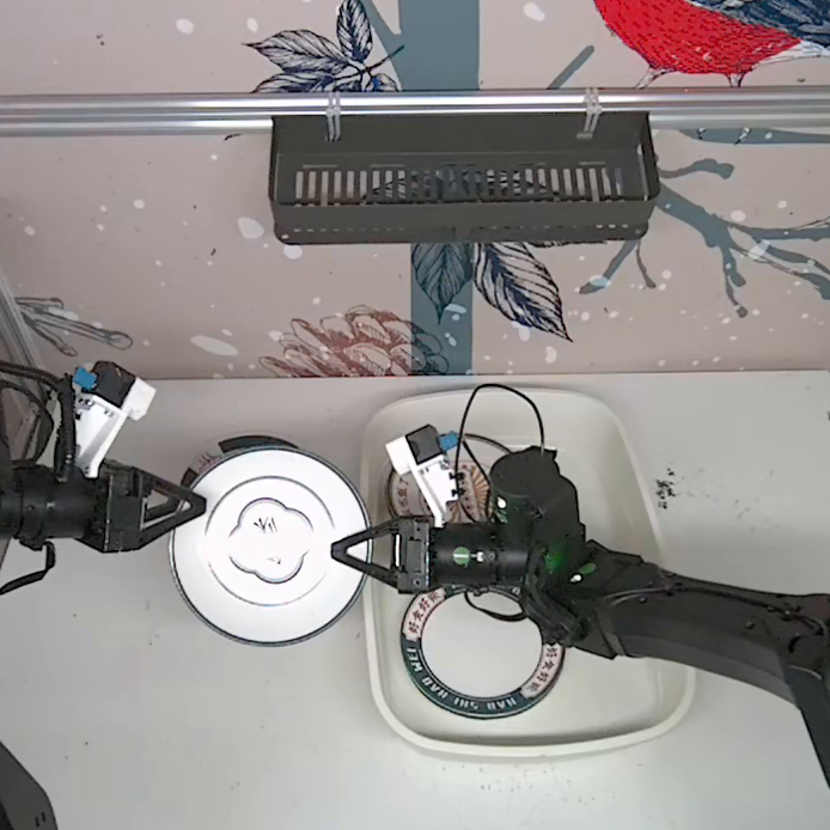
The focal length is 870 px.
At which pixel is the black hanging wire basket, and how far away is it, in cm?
(333, 184), 95.5 cm
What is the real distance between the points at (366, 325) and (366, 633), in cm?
48.5
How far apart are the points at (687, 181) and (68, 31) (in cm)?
70.7
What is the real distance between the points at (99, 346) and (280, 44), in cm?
51.3
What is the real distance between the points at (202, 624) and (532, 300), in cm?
65.8
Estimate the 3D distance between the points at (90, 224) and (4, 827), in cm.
82.4
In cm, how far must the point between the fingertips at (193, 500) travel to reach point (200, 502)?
2.1
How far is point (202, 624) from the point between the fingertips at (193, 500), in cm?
11.0
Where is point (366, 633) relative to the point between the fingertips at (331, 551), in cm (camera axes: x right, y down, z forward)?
2.8, 9.2, 8.4
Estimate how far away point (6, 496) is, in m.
0.615
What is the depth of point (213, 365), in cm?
125.4
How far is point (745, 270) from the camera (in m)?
1.148
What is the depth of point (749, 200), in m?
1.066
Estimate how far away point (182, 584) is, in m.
0.769
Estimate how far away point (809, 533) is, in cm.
107.4
